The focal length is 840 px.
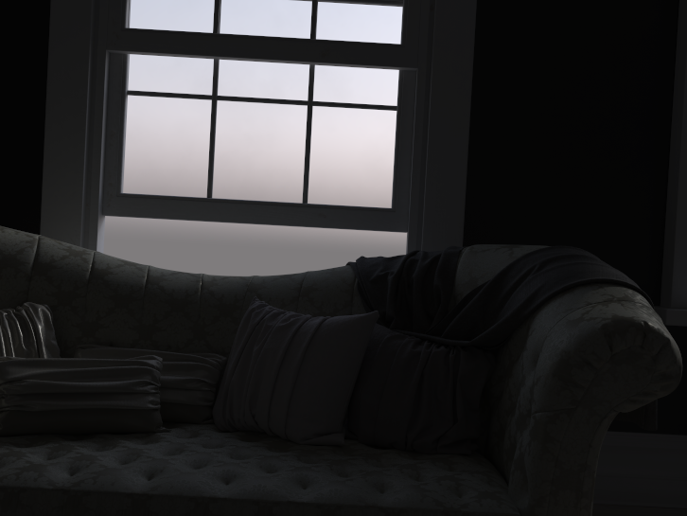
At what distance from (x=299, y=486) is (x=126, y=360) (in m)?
0.85

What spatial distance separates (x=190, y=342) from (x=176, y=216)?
0.85m

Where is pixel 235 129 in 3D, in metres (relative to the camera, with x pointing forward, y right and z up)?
(3.79, -0.48, 0.58)

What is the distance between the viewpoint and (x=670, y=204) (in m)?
3.72

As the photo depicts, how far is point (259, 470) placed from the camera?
2377 mm

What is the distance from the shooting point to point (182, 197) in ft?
12.4

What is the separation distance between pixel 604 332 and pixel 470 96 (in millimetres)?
1783

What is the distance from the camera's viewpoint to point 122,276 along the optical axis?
3.21m

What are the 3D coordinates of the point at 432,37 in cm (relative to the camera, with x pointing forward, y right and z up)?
(370, 39, 97)

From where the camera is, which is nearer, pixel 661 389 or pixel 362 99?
pixel 661 389

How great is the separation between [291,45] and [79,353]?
1612 millimetres

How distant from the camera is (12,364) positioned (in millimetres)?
2681

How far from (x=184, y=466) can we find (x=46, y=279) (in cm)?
112

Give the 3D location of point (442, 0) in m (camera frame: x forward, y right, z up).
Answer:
(3.66, 0.43, 1.12)

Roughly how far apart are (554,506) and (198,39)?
254 cm

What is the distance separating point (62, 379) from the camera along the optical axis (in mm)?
2679

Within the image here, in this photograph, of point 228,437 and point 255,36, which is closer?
point 228,437

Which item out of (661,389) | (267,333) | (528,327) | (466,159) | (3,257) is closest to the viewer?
(661,389)

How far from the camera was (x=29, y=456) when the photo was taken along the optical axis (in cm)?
239

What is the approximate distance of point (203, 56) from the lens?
12.2ft

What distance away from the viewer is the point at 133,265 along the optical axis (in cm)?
330

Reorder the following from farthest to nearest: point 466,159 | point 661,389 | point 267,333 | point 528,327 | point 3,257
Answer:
point 466,159
point 3,257
point 267,333
point 528,327
point 661,389

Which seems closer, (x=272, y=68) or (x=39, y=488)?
(x=39, y=488)
